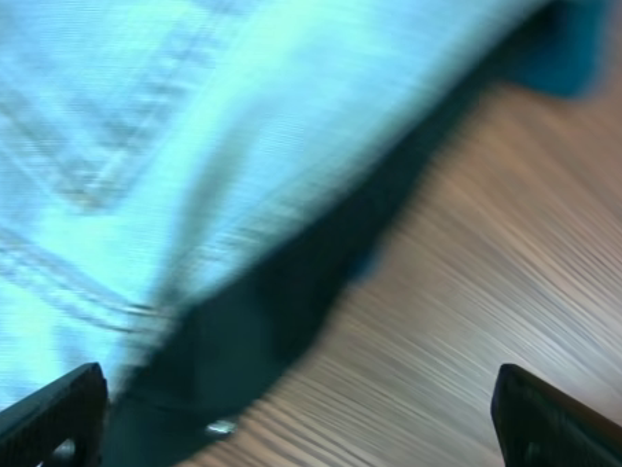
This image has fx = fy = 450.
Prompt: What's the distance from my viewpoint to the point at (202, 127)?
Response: That's 15 cm.

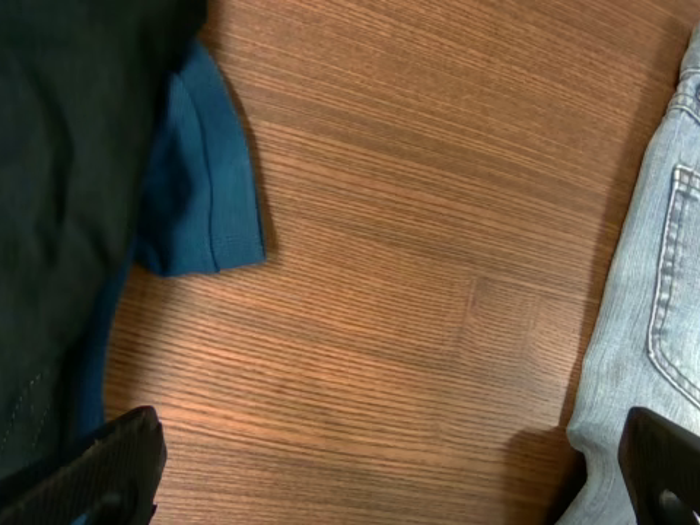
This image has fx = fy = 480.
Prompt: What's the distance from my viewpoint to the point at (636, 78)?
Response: That's 26 cm.

